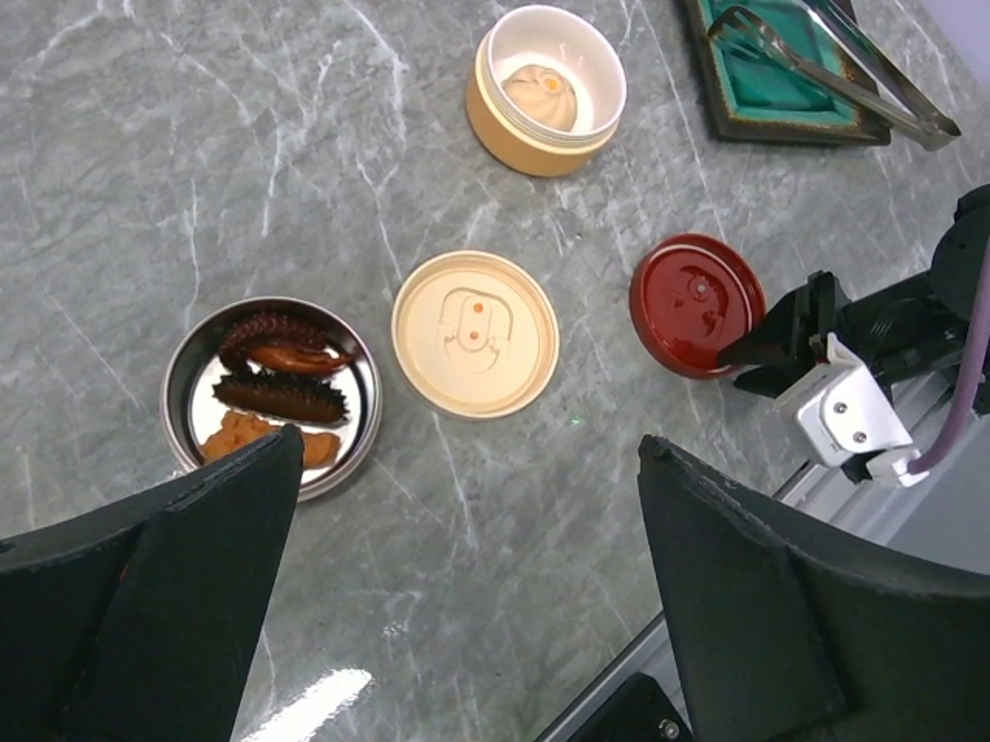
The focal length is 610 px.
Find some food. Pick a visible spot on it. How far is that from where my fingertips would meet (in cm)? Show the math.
Where the fingertips would meet: at (468, 447), depth ≈ 14.9 cm
Food: at (542, 91), depth ≈ 43.4 cm
Forward = object depth − fingertip depth = 43.4 − 14.9 = 28.5 cm
Right of the fingertips ≈ 4.1 cm
Down from the fingertips ≈ -22.2 cm
Distance = √(forward² + right² + down²) = √(28.5² + 4.1² + (-22.2)²) = 36.4 cm
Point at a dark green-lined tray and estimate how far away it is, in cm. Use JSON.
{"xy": [761, 101], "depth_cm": 55.9}
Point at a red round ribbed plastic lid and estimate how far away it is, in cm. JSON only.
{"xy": [696, 294], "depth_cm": 48.6}
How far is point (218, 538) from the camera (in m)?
0.11
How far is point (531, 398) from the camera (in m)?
0.41
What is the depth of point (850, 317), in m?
0.36
